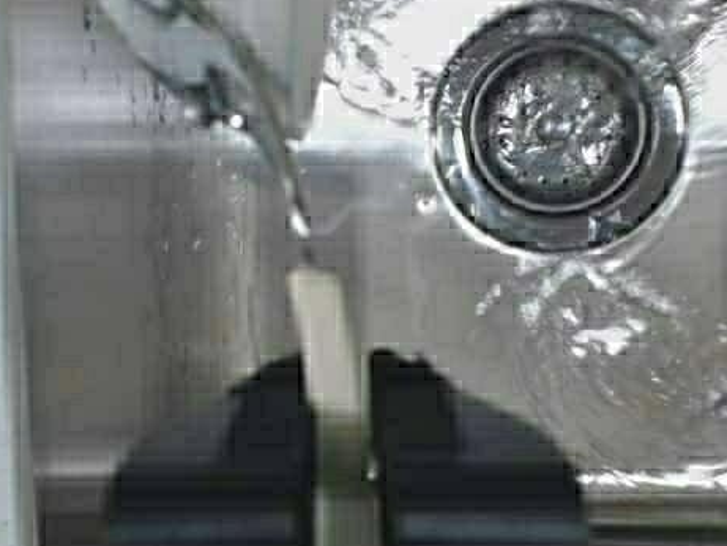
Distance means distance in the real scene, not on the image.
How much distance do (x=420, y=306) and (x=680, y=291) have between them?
0.350 feet

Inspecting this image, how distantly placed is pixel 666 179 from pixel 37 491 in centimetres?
27.5

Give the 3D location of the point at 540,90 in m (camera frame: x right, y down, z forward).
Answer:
(0.073, -0.075, 0.438)

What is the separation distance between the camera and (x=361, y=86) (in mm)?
439

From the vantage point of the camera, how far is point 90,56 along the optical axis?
1.001 feet

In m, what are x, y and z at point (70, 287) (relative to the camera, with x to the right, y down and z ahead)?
(-0.086, 0.004, 0.308)

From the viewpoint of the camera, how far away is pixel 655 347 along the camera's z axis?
431mm

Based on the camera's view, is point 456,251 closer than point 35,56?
No

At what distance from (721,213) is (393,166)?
0.135m

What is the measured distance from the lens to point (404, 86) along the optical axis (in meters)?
0.438

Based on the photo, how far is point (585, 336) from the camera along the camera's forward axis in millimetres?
434

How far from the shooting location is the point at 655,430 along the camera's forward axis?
0.432m

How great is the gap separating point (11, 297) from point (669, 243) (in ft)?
0.858

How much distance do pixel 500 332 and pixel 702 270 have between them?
8.5cm

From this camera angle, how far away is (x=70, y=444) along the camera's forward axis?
30.2 cm

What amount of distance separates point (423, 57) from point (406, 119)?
0.026 m

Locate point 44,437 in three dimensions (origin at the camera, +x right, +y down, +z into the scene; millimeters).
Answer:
(-91, 47, 298)

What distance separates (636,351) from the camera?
43.2 cm

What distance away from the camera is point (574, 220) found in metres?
0.433

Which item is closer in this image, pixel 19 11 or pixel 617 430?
pixel 19 11

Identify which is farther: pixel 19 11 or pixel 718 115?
pixel 718 115
